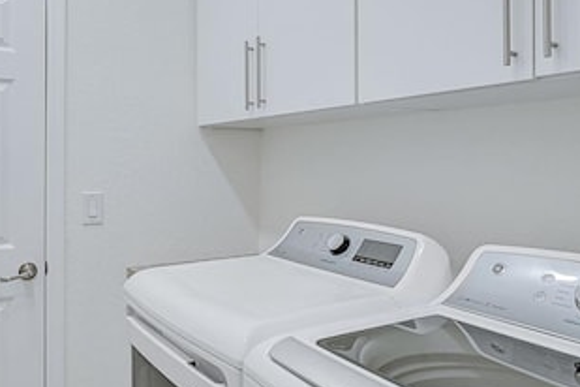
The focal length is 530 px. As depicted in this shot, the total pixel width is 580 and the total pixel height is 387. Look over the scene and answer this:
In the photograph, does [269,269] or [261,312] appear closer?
[261,312]

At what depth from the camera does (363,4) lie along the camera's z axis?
4.63ft

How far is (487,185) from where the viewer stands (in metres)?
1.60

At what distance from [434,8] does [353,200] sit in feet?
2.84

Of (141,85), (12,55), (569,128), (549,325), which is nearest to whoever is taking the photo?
(549,325)

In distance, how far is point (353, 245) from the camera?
1.63 meters

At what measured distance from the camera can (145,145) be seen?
82.6 inches

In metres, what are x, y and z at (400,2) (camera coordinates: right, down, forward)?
(0.26, -0.47, 1.32)

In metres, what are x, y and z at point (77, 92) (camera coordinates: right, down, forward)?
(-0.82, -0.39, 1.92)

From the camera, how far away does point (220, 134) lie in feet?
7.58

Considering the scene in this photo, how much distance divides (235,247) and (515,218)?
1.21 m

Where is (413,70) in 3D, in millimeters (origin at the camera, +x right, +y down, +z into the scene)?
(286, -297, 1309)

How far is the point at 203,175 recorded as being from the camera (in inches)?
89.1

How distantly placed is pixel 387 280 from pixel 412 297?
8cm

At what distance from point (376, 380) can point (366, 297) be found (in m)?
0.45

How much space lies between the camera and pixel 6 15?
5.71ft

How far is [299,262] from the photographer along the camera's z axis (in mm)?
1725

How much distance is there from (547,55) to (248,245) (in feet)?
5.25

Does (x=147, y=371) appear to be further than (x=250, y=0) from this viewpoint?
No

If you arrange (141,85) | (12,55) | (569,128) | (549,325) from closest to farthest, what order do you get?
(549,325) → (569,128) → (12,55) → (141,85)

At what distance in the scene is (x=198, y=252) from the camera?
2257mm

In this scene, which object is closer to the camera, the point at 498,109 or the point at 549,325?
the point at 549,325

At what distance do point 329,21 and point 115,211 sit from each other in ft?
3.65
